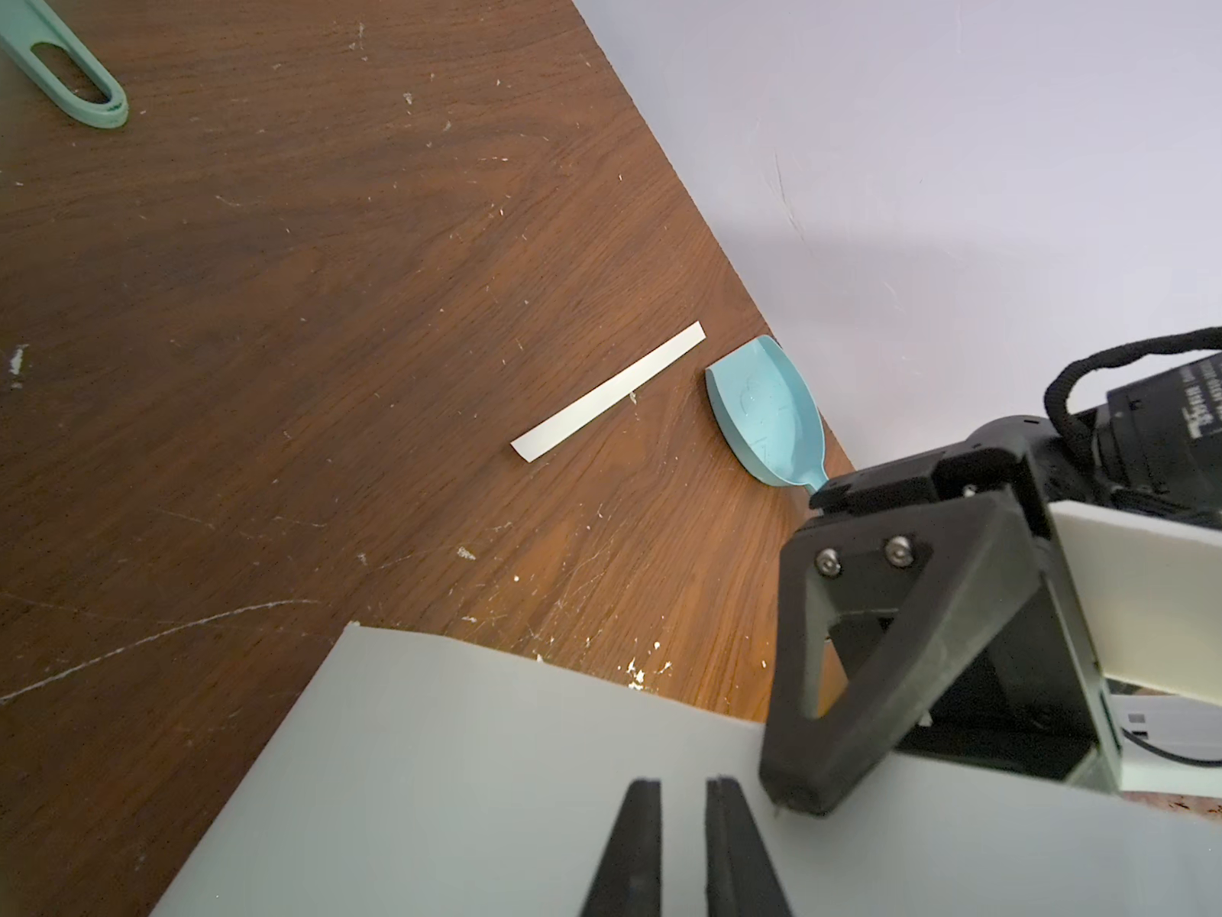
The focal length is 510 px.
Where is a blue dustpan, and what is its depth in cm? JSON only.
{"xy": [762, 403], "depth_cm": 49.2}
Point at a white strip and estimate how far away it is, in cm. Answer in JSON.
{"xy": [609, 393], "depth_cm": 35.7}
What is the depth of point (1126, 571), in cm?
12.6
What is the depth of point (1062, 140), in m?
0.40
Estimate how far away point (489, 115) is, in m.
0.34
